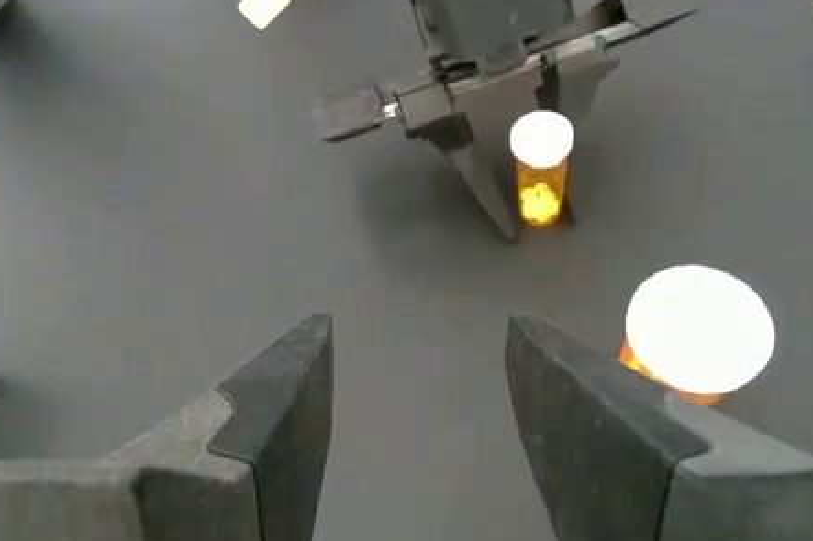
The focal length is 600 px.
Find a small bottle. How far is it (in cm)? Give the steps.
Location: (542, 132)
Edge pixels: (516, 168), (566, 168)
Size in pixels = 566 - 516 = 50 px
Real size ≈ 2.1 cm
Depth = focal length × real size / size in pixels = 600 × 2.1 / 50 = 25.2 cm
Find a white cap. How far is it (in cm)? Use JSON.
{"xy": [700, 331], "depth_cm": 20.4}
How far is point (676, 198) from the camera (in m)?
0.301
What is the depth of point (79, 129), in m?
0.435
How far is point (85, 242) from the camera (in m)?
0.377
